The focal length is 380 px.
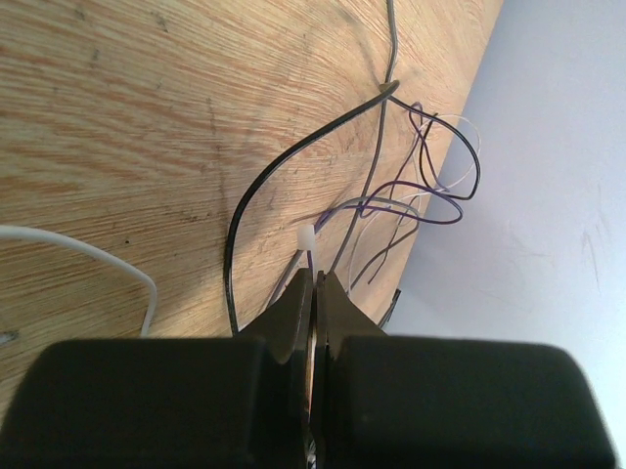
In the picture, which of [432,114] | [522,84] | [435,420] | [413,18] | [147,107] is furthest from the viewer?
[522,84]

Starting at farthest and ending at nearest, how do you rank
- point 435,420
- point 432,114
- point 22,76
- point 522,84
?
point 522,84 → point 432,114 → point 22,76 → point 435,420

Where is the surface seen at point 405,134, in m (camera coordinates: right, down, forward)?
(0.075, -0.083, 0.313)

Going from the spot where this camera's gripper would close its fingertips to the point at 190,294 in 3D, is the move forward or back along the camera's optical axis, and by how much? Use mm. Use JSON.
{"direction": "back", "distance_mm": 21}

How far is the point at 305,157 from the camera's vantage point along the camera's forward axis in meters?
0.166

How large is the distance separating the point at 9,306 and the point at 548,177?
69.1 cm

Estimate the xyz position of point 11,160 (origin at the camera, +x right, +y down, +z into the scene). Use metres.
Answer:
(-0.052, -0.013, 0.065)

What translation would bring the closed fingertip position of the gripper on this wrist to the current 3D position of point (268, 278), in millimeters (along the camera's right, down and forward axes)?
(-15, 3, 32)

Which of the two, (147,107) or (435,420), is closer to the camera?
(435,420)

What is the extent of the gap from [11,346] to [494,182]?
0.679m

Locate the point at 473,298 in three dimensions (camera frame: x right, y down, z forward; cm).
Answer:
(29.6, 11.6, 70.5)

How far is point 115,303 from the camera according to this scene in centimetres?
10.0

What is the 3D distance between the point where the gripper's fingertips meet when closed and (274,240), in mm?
29

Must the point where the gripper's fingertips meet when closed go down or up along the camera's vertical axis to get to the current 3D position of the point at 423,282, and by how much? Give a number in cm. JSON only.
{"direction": "down", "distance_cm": 7.3}

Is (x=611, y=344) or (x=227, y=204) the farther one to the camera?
(x=611, y=344)

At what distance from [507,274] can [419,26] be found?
1.794 ft

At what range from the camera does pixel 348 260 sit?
0.309 meters

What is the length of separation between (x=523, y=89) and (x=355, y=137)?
512mm

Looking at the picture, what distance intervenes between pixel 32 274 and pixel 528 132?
67.7 cm

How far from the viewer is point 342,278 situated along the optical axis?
31.8 centimetres

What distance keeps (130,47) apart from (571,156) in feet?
2.205

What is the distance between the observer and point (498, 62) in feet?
1.941

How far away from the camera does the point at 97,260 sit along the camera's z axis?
8.9cm

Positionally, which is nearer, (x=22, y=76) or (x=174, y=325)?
(x=22, y=76)

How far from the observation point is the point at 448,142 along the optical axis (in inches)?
22.54

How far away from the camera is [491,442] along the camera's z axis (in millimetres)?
29

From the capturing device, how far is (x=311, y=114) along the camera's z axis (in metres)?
0.156
